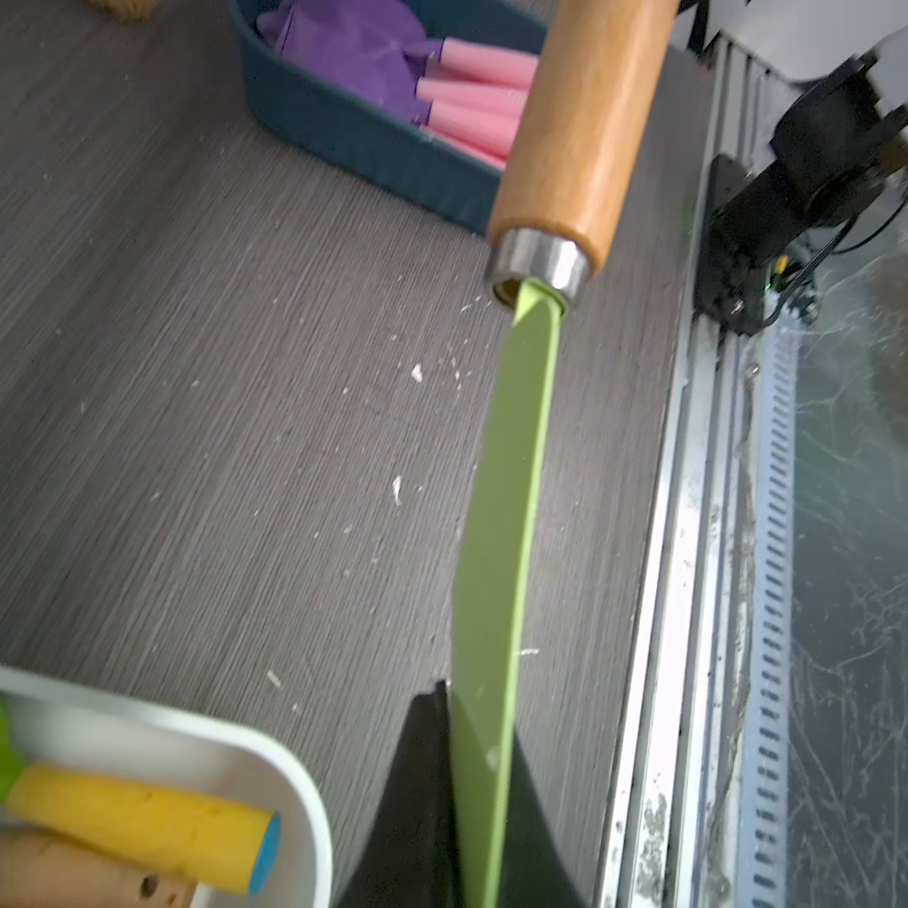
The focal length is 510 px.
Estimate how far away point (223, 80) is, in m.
0.350
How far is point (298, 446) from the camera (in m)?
0.290
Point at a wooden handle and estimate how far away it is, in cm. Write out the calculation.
Location: (577, 143)
Edge pixels: (526, 105), (641, 138)
Size in pixels = √((641 - 526)² + (138 - 105)²) = 120 px
Actual size ≈ 2.1 cm
Distance from the camera = focal length × actual size / size in pixels = 510 × 2.1 / 120 = 8.9 cm
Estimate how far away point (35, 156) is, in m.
0.290
